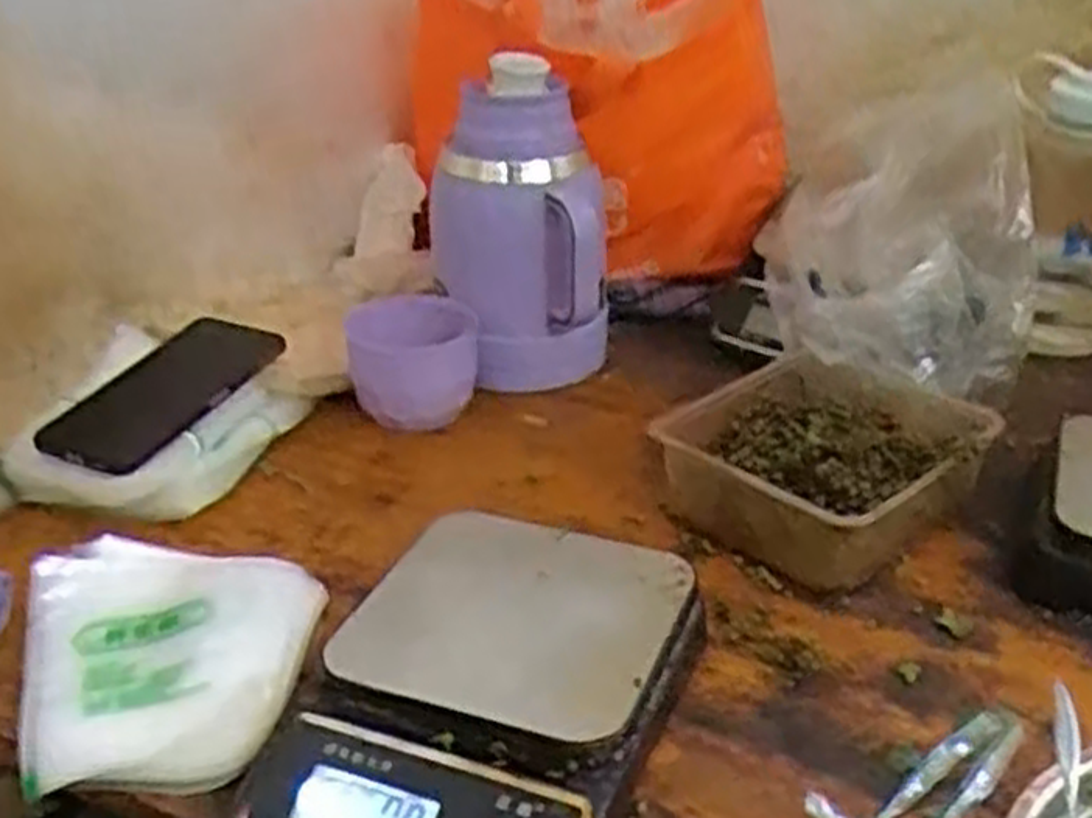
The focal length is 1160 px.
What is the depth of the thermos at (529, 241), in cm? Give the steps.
Edge pixels: (512, 51), (521, 392)
Physical size across the line of sight ≈ 24.7 cm
Size in the image = √((521 − 512)² + (392 − 51)²) = 341 px
Depth = focal length × physical size ÷ size in the image = 1160 × 24.7 ÷ 341 = 84.0 cm
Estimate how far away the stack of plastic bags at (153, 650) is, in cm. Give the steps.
Edge pixels: (28, 601), (327, 601)
Physical size across the line of sight ≈ 14.8 cm
Size in the image = 327 − 28 = 299 px
Depth = focal length × physical size ÷ size in the image = 1160 × 14.8 ÷ 299 = 57.4 cm
